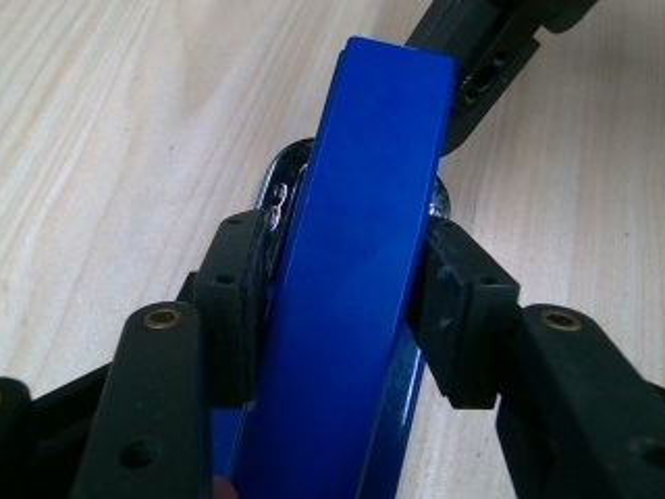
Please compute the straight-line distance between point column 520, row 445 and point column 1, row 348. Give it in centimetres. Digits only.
13.3

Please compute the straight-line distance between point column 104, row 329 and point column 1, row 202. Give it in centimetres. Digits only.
5.7

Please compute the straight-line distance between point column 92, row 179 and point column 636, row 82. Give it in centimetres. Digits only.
19.9

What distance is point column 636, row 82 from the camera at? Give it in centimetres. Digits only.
17.5

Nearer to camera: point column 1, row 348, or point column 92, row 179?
point column 1, row 348

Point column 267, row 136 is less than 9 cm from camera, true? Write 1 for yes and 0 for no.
0

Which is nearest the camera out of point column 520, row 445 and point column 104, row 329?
point column 520, row 445

